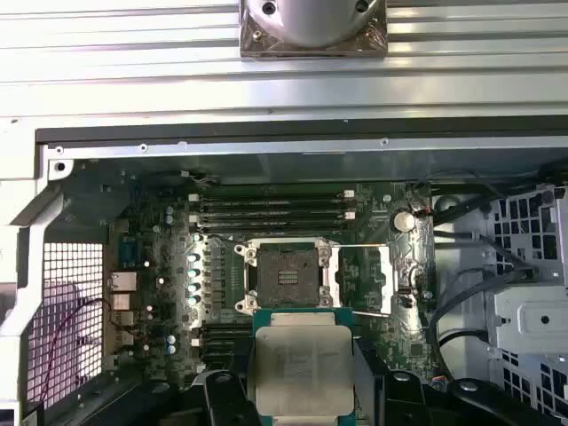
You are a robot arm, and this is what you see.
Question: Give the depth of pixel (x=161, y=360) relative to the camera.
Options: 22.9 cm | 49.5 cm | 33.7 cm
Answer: 33.7 cm

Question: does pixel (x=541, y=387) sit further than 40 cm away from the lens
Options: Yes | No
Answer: No

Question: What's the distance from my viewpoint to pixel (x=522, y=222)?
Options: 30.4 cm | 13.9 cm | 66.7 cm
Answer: 30.4 cm

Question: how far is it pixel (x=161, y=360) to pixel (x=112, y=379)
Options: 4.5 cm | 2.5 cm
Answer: 4.5 cm

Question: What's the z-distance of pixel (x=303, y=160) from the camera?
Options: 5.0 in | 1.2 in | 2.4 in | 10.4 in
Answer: 10.4 in

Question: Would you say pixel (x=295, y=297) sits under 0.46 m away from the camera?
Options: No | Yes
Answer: Yes

